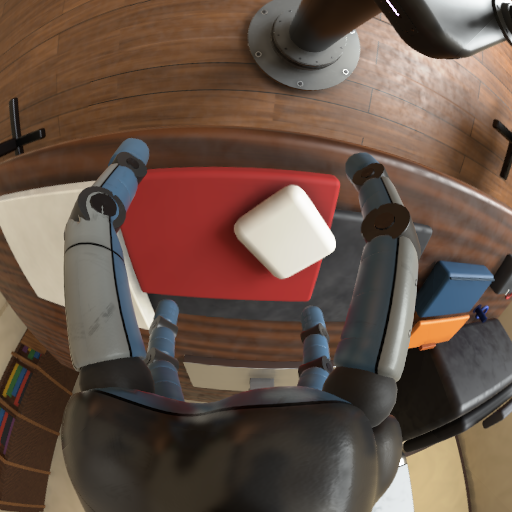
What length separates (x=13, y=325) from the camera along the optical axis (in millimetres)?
1364

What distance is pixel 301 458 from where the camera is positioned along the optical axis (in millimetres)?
20

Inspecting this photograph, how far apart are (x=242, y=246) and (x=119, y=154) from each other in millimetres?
214

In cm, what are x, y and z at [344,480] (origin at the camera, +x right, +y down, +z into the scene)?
(1.1, 2.9, 1.7)

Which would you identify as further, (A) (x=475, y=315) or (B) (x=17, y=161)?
(A) (x=475, y=315)

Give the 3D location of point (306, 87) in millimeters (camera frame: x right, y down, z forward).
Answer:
(210, -700, 745)

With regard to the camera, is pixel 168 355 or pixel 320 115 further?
pixel 320 115

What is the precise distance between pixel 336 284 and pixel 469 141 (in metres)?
1.44

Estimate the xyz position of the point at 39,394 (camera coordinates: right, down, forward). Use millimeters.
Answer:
(-2090, 1337, 1159)

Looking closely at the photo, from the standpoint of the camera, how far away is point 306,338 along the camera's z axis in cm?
15.0

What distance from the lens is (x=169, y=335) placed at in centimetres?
13.9

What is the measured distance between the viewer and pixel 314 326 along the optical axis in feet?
0.51

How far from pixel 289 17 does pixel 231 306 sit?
3.237 ft

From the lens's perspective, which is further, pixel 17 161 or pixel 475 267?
pixel 475 267

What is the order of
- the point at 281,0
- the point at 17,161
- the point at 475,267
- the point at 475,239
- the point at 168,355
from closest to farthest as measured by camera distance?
the point at 168,355, the point at 17,161, the point at 475,239, the point at 475,267, the point at 281,0

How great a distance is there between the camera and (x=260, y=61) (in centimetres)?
68.0

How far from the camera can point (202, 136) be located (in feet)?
0.81

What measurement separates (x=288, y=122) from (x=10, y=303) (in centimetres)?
142.1

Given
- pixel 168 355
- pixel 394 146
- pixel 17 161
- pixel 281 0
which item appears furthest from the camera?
pixel 394 146

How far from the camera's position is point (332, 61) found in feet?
1.98

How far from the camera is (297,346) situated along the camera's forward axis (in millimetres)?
524

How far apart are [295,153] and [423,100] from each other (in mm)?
1143

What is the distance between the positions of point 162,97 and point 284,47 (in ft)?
1.88
